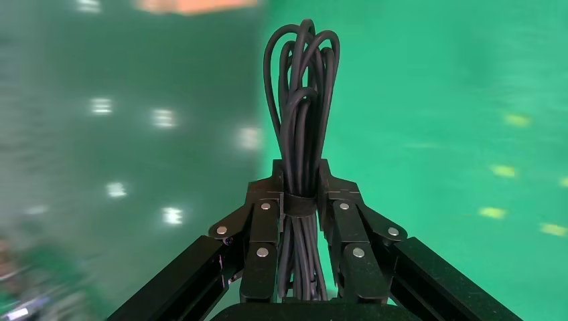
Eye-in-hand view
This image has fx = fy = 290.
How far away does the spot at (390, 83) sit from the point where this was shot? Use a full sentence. The z-distance from the camera to the spot at (390, 83) is 36.6 centimeters.
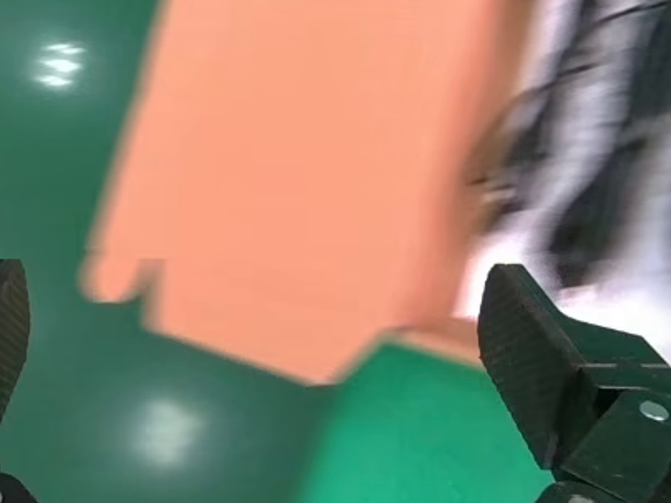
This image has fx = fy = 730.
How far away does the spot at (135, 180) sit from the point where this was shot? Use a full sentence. The z-distance from the camera to the spot at (135, 180) is 51.6 centimeters.
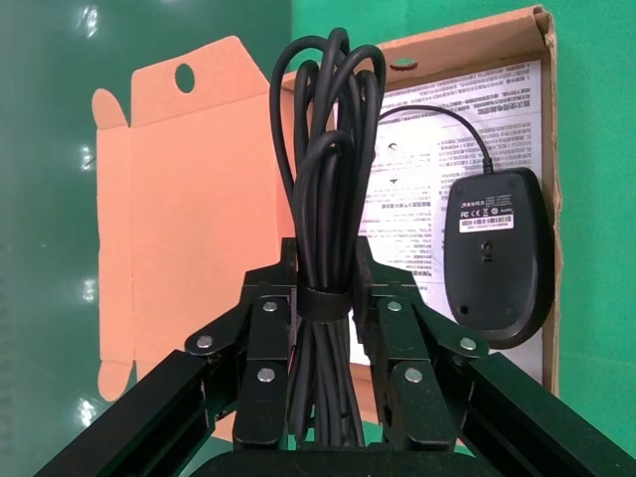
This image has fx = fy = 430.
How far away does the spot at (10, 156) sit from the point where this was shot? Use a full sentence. The z-distance from the camera to the spot at (10, 156) is 55.5 centimeters.
